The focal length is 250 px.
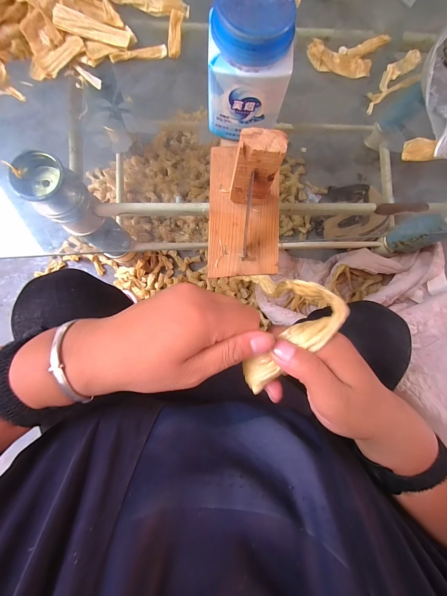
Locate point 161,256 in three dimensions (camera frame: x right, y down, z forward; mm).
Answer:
(-187, -126, 756)

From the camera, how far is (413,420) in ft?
0.660

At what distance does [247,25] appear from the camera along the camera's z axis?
0.219 m

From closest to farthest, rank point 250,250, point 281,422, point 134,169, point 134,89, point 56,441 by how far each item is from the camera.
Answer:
1. point 56,441
2. point 281,422
3. point 250,250
4. point 134,89
5. point 134,169

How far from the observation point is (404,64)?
374mm

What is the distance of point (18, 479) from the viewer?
17.3 centimetres

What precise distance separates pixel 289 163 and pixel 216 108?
622mm

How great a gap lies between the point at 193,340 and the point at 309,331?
0.085 metres

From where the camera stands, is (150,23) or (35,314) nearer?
(35,314)

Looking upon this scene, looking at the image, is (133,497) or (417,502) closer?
(133,497)

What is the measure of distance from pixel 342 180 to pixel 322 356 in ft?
2.872

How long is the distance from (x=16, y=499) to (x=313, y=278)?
2.461ft

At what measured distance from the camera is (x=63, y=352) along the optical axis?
0.166 m

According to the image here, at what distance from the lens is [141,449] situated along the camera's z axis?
0.621 ft

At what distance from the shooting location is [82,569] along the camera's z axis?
129mm

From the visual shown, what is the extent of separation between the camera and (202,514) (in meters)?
0.167

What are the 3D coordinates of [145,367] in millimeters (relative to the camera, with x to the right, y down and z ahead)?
(-50, 44, 159)

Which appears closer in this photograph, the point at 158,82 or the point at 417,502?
the point at 417,502

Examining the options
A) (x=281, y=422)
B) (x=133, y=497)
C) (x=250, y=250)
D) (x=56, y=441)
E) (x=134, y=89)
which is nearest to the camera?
(x=133, y=497)

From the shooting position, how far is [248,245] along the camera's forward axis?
12.19 inches

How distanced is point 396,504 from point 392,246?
0.623m

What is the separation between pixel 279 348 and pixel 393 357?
27.9 cm

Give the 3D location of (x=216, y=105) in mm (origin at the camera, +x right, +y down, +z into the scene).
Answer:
(-8, -219, 284)
